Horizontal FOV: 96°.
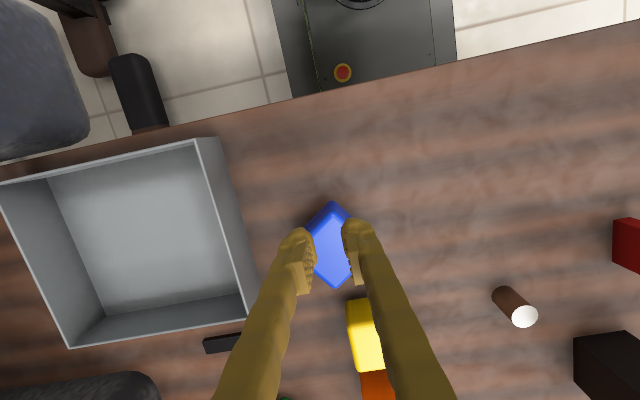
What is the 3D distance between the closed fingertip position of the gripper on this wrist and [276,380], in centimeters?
9.2

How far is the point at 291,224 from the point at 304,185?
0.05 meters

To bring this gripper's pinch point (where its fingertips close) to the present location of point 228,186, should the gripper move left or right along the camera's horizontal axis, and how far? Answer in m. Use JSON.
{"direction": "left", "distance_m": 0.099}

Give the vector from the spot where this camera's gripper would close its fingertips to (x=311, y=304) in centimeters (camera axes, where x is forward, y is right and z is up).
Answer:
(16.8, -1.5, -9.7)

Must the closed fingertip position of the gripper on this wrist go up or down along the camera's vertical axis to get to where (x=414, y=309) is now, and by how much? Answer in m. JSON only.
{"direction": "down", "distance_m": 0.102}

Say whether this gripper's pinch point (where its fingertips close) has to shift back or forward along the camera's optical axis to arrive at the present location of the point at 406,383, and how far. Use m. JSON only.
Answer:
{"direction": "back", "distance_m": 0.107}

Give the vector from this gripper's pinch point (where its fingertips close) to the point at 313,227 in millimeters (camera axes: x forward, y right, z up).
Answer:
(98, -11, 1)

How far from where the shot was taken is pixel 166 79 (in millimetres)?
1025

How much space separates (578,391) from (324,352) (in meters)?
0.32

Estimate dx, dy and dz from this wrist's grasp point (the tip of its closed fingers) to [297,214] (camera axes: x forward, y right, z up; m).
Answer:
(0.142, -0.030, 0.011)

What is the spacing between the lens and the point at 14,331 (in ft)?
1.19

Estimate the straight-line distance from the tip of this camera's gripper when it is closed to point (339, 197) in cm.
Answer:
14.0

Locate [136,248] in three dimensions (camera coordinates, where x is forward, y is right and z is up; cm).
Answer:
(32.6, -20.9, -5.5)

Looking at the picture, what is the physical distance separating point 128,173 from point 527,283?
456 mm

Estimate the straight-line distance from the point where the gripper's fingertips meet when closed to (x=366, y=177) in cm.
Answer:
14.6

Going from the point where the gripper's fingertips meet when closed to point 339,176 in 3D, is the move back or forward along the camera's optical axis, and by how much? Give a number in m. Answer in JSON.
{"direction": "forward", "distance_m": 0.131}

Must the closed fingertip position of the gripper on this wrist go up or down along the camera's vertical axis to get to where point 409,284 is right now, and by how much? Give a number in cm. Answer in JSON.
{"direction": "down", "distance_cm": 7.1}

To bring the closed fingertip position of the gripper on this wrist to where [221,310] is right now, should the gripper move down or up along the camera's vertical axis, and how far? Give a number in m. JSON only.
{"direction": "down", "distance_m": 0.092}

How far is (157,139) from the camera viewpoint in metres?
0.30

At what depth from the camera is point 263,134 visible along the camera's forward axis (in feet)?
0.96
